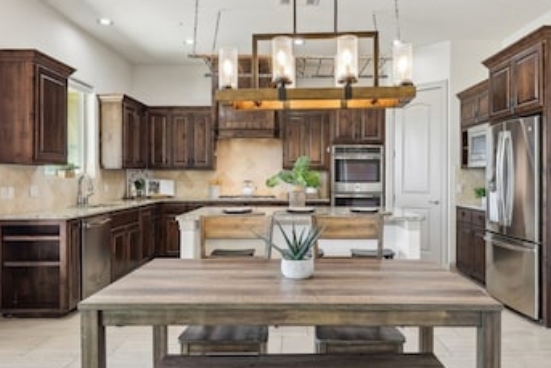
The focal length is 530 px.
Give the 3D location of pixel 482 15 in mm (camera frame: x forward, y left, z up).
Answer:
(5602, -2245, 1823)

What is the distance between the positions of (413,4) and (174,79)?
4.27m

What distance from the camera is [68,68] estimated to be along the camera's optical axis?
528 cm

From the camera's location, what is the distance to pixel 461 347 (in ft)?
12.5

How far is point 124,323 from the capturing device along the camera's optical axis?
1949 mm

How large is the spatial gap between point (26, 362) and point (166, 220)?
4128 millimetres

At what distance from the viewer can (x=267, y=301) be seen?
1935mm

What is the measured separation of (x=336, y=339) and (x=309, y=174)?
1763 millimetres

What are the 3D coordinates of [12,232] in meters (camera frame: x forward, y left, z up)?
(4.65, 2.26, -0.41)

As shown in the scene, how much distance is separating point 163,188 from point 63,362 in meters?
4.84

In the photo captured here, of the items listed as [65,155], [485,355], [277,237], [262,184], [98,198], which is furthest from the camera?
[262,184]

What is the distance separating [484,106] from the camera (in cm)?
578

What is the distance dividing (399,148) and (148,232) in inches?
142

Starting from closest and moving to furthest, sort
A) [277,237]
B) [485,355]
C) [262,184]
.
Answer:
[485,355] → [277,237] → [262,184]

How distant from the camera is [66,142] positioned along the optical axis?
529 cm

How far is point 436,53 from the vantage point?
6.91 m

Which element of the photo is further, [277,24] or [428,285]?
[277,24]

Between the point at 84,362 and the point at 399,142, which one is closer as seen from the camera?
the point at 84,362

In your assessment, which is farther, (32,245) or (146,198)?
(146,198)

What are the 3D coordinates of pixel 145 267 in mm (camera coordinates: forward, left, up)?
(2633, 635, -410)

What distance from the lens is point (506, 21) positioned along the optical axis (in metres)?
5.84

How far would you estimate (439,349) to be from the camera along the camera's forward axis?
378 cm

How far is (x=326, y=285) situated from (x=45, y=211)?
3981 millimetres
